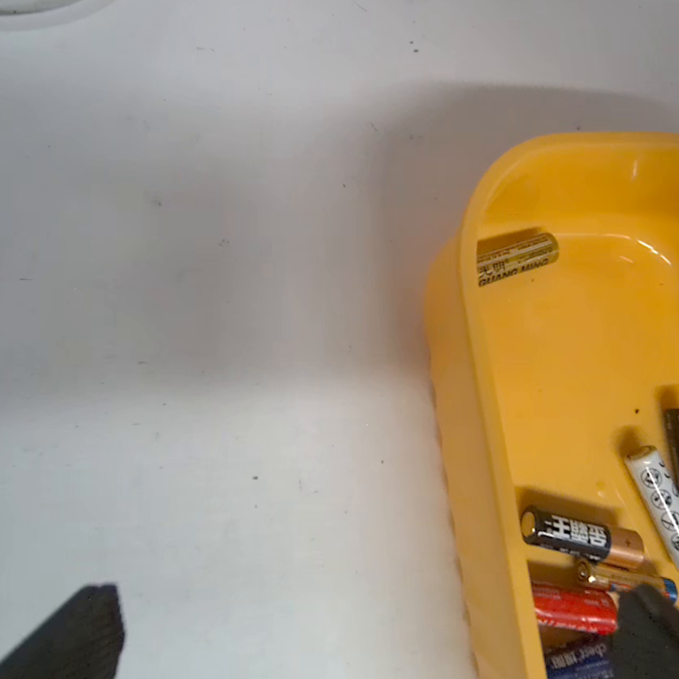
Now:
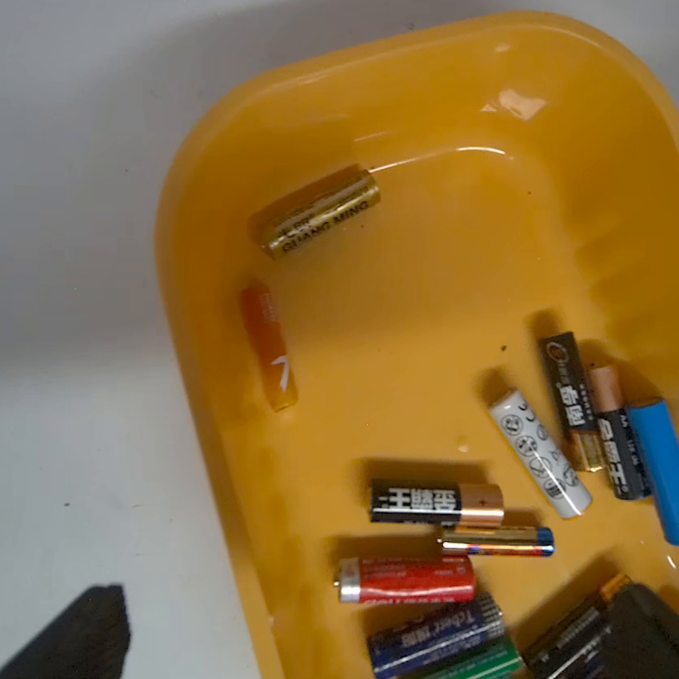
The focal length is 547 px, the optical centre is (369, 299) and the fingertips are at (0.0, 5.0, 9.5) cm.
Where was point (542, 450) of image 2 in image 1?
[674, 505]
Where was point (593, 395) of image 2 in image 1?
out of view
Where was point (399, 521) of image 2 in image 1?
[556, 547]
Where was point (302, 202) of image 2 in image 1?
[500, 247]
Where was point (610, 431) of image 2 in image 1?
out of view
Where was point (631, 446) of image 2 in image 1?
out of view
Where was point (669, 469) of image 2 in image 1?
out of view
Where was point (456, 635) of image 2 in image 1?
[598, 664]
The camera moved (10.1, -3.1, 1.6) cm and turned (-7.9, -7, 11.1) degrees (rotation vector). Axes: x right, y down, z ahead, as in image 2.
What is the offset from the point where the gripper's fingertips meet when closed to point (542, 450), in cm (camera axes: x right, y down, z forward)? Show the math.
Match in image 1: (674, 505)
Lens distortion: small
Without the rotation = (674, 505) rotated by (7.9, 7, -11.1) degrees = (785, 365)
Disparity in x = 785 - 542 = 243 px
Pixels from centre = 785 - 369 = 416 px
Depth = (focal length * move right - pixels from centre * move ahead) / disparity = (547 * 10.1 - 416 * 1.6) / 243 = (5524.7 - 665.6) / 243 = 4859.1 / 243 = 20.0 cm
Right of the camera ≈ 6.3 cm
Down from the camera ≈ 5.2 cm
From the fingertips = (right, down, depth) - fingertips = (6.3, 5.2, 20.0) - (0.0, 5.0, 9.5) = (6.3, 0.2, 10.5) cm
If I closed now, would that point be between the fingertips? no
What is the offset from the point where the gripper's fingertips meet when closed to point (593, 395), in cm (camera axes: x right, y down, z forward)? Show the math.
Match in image 1: out of view, so can't triangulate
Estimated depth ≈ 21.1 cm
Right of the camera ≈ 8.6 cm
Down from the camera ≈ 3.5 cm
From the fingertips = (right, down, depth) - fingertips = (8.6, 3.5, 21.1) - (0.0, 5.0, 9.5) = (8.6, -1.5, 11.6) cm
If I closed now, would that point be between the fingertips? no
